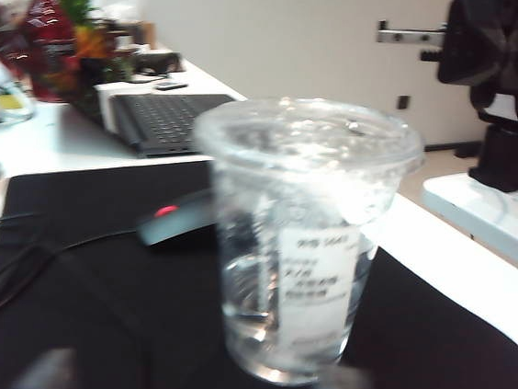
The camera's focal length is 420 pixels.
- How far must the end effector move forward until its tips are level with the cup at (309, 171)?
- 0.064 m
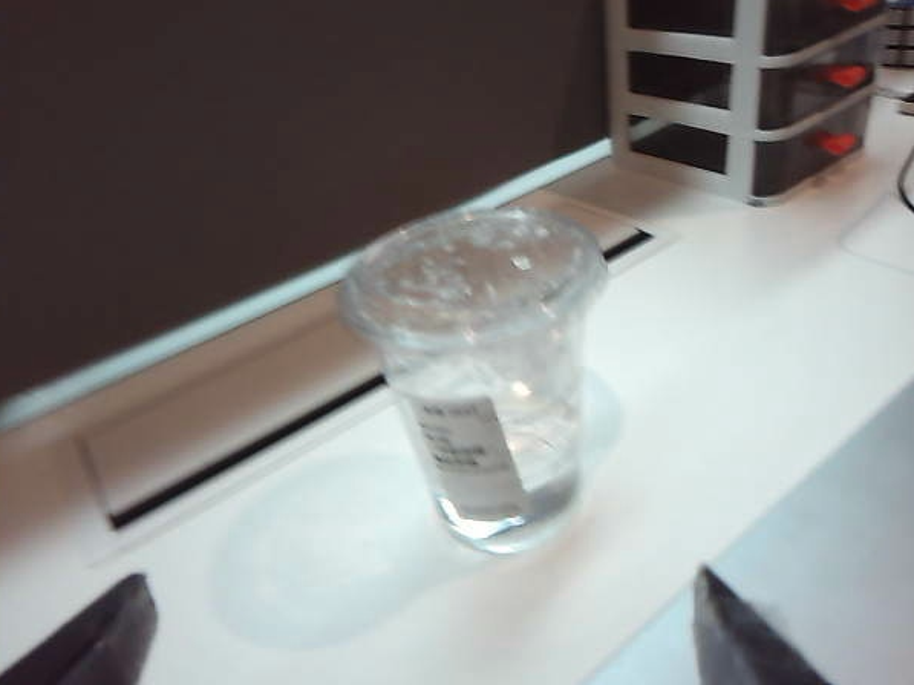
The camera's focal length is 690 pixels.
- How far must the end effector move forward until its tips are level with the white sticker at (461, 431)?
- 0.128 m
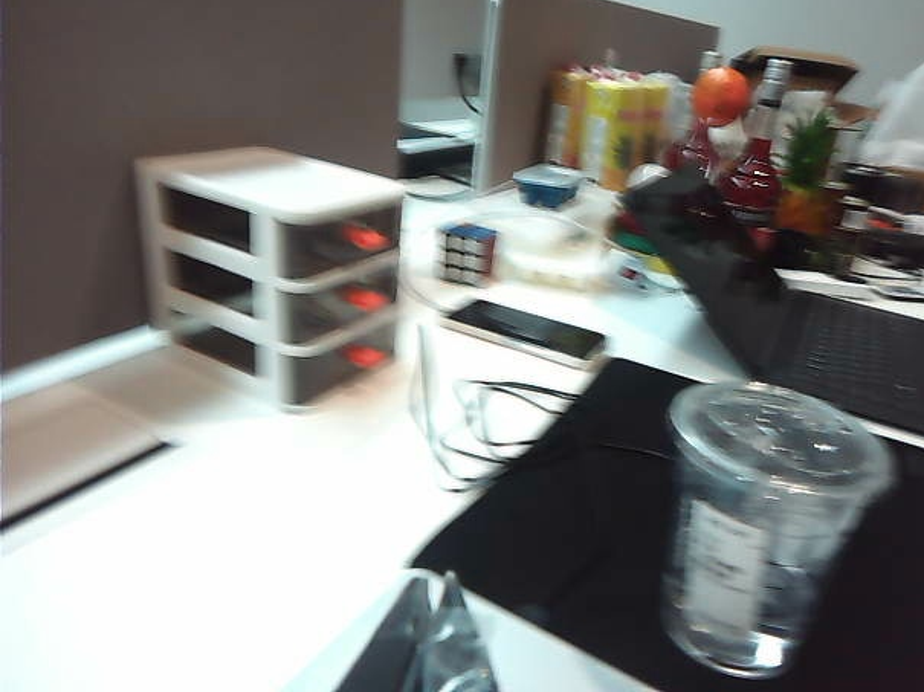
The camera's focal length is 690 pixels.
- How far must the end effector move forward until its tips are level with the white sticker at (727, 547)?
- 0.161 m
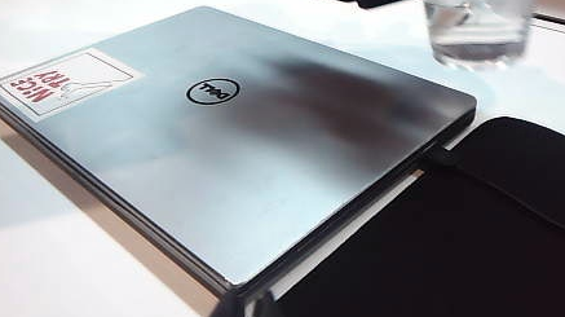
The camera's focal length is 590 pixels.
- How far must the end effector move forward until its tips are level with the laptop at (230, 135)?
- 0.252 m
